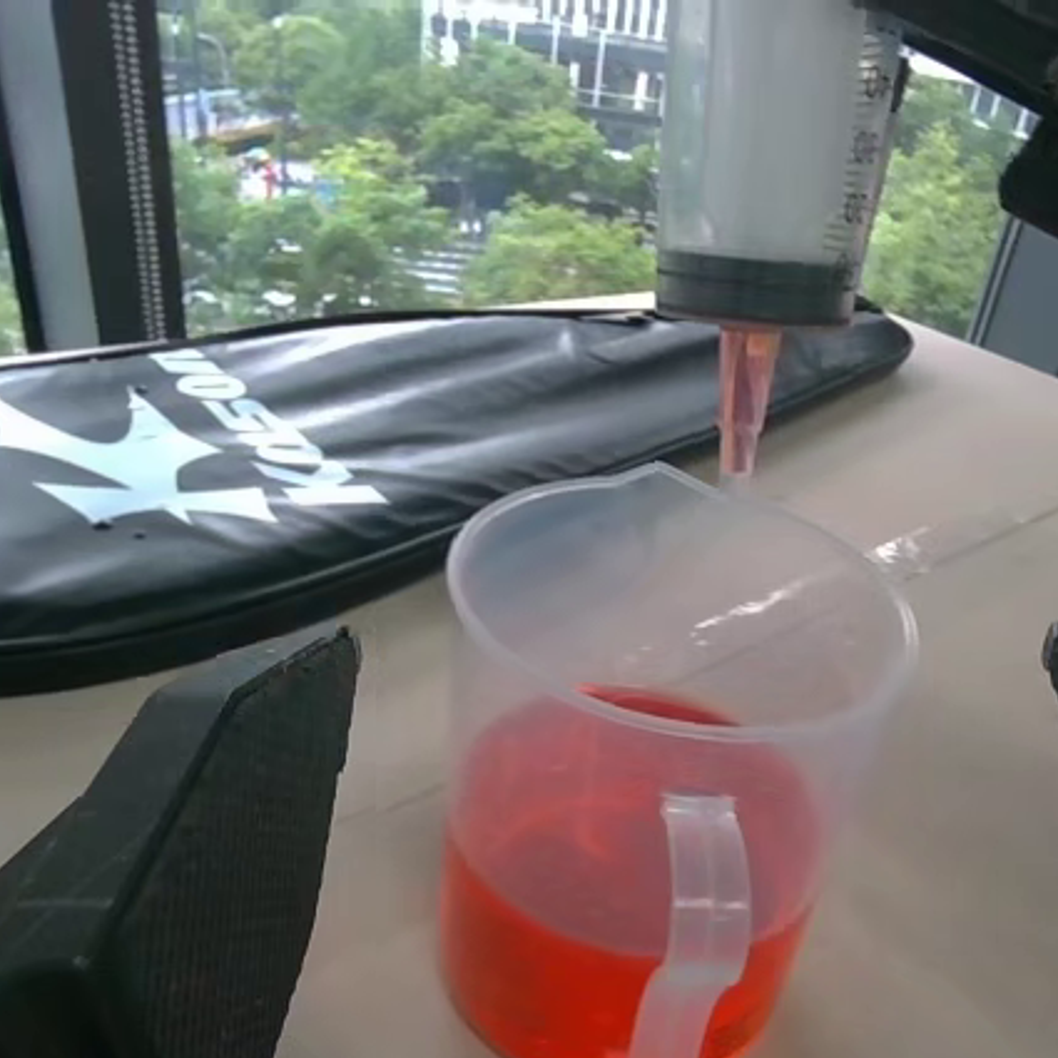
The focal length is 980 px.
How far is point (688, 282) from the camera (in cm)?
23.1
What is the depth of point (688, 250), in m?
0.228
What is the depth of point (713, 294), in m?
0.230
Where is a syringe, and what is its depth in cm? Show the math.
Position in the image: (777, 153)
Endpoints: (661, 230), (864, 241)
Size in the image = √((864 − 661)² + (241 − 230)²) = 203 px
Real size ≈ 4.7 cm
Depth = focal length × real size / size in the image = 980 × 4.7 / 203 = 22.7 cm
